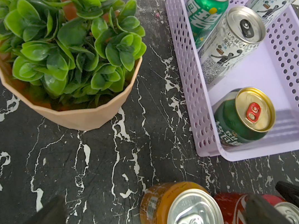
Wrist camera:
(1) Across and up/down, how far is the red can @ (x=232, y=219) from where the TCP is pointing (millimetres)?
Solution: 86 mm right, 126 mm down
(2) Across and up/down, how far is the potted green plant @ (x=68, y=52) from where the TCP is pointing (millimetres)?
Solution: 77 mm left, 50 mm up
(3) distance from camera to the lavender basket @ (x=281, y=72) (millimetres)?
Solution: 410 mm
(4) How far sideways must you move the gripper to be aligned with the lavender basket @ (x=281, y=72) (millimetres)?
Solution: 271 mm right
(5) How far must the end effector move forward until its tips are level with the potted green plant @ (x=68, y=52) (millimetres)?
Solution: 96 mm
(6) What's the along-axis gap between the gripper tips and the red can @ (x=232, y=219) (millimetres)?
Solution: 71 mm
